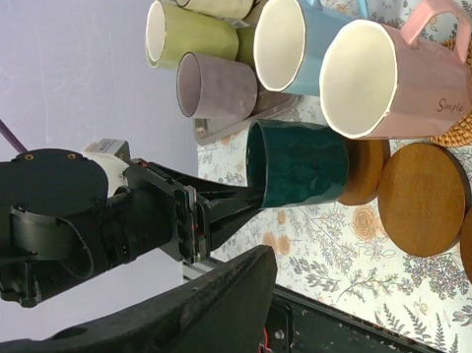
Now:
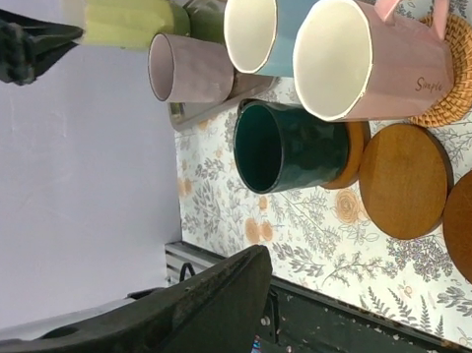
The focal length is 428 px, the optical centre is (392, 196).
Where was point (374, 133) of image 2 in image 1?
[394, 151]
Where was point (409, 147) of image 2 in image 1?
[428, 166]
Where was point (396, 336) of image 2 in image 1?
out of view
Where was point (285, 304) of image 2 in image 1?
[299, 318]
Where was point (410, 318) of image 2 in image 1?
[425, 335]
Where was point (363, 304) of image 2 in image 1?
[377, 320]
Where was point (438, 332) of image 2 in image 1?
[453, 351]
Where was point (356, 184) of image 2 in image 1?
[374, 201]
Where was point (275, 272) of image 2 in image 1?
[290, 285]
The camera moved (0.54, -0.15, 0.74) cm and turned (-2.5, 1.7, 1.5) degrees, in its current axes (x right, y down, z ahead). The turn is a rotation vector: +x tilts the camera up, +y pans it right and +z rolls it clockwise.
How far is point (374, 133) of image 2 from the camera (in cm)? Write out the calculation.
In image 1: (394, 151)
Lens distortion: small
Without the rotation = (394, 151) rotated by (2.5, -1.7, -1.5) degrees = (380, 132)
Shift in x = 380 − 374 = 6 px, too small to triangulate
Estimated depth ≈ 43.3 cm
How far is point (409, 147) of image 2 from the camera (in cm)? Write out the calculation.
In image 1: (428, 166)
Lens distortion: small
Without the rotation = (428, 166) rotated by (2.5, -1.7, -1.5) degrees = (414, 146)
Shift in x = 414 − 409 = 5 px, too small to triangulate
Estimated depth ≈ 39.1 cm
